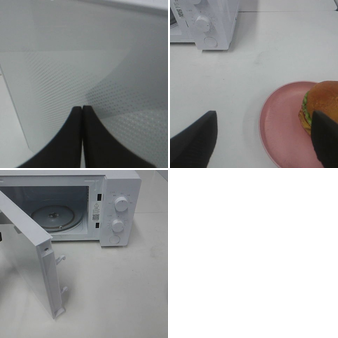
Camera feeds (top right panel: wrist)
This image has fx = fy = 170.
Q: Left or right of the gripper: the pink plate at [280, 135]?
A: Right.
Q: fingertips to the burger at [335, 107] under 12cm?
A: No.
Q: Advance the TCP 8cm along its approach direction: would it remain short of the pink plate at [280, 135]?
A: Yes.
